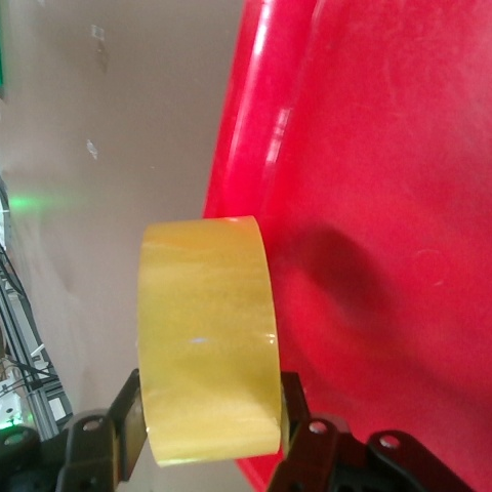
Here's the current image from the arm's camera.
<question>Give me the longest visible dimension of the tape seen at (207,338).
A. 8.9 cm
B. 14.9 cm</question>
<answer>A.</answer>
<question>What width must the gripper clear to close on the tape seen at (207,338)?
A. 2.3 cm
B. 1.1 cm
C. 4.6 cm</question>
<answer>C.</answer>
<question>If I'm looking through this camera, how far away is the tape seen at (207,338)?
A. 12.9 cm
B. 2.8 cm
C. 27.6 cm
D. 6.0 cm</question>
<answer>A.</answer>
